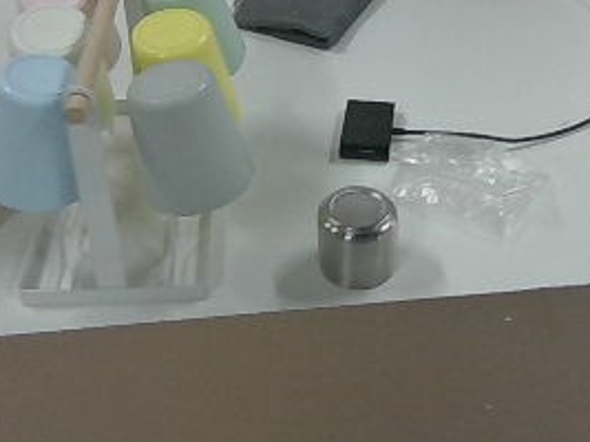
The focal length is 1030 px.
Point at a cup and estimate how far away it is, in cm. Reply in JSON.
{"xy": [191, 144], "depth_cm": 64.3}
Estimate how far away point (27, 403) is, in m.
0.514
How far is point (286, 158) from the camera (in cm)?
84.4
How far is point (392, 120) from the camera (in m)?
0.870
